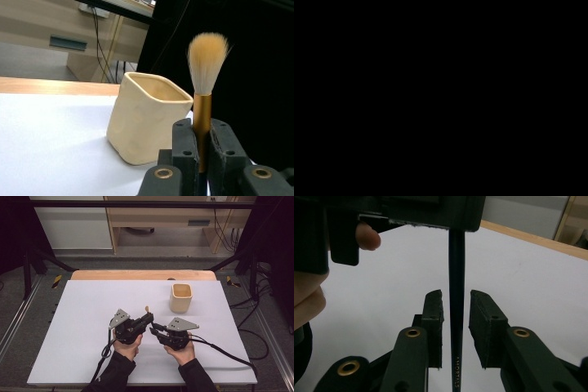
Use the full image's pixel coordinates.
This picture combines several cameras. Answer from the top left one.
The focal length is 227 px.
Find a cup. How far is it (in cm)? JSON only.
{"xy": [148, 118], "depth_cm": 27.5}
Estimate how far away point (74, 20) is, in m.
1.30
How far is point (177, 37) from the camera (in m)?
1.28
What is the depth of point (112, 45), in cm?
152.9
